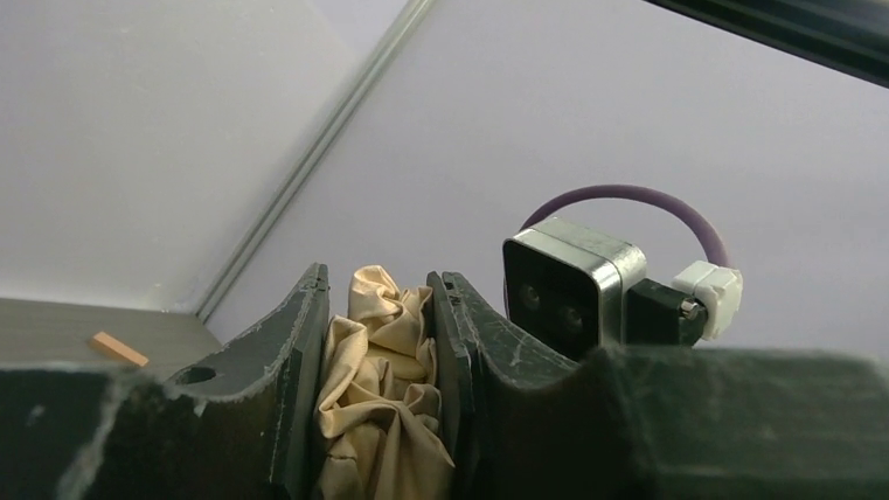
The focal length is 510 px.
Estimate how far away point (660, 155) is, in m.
0.77
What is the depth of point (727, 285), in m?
0.15
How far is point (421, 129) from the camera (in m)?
0.94
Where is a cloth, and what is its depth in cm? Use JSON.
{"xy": [388, 462], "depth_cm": 8.9}
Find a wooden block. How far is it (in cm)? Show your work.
Position in the image: (103, 342)
Opposite edges: (92, 336), (143, 365)
Apparent size = sqrt((143 - 92)**2 + (365 - 336)**2) = 59 px
True size ~ 7.8 cm
Depth = focal length * true size / apparent size = 510 * 7.8 / 59 = 67.4 cm
